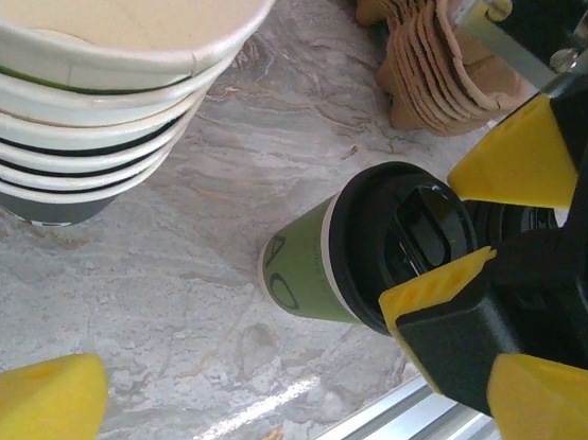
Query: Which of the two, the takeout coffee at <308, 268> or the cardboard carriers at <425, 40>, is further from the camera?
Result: Between the takeout coffee at <308, 268> and the cardboard carriers at <425, 40>, the greater distance from the camera belongs to the cardboard carriers.
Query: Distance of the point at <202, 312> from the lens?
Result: The point at <202, 312> lies at roughly 26.6 cm from the camera.
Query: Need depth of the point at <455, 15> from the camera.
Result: The camera's distance to the point at <455, 15> comes out to 10.9 cm.
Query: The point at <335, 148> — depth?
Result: The estimated depth of the point at <335, 148> from the camera is 35.6 cm.
